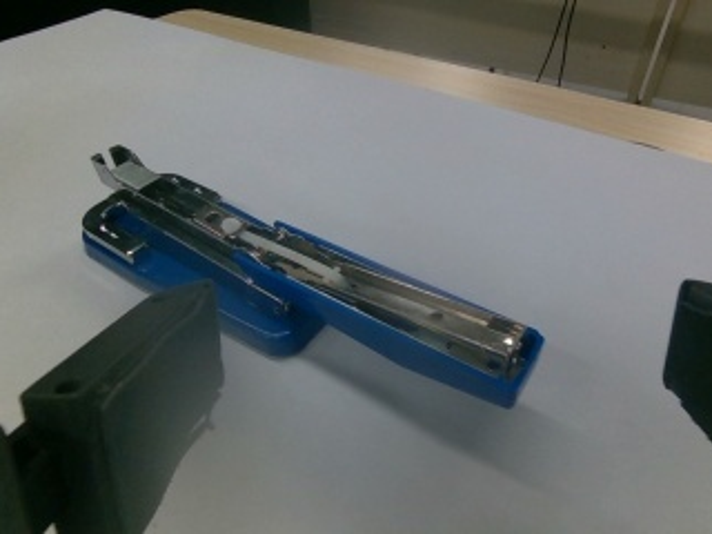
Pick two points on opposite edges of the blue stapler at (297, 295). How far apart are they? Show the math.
Real size ≈ 4.8 cm
Opposite edges: (271, 355), (323, 239)
Size in pixels = sqrt((323 - 271)^2 + (355 - 239)^2) = 127 px
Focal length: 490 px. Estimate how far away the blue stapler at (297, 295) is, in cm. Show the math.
Depth = focal length * real size / size in pixels = 490 * 4.8 / 127 = 18.5 cm
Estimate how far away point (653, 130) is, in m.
0.351
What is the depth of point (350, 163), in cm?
28.5
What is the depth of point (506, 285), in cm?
21.2
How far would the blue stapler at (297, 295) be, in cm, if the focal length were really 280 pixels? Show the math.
Depth = focal length * real size / size in pixels = 280 * 4.8 / 127 = 10.6 cm
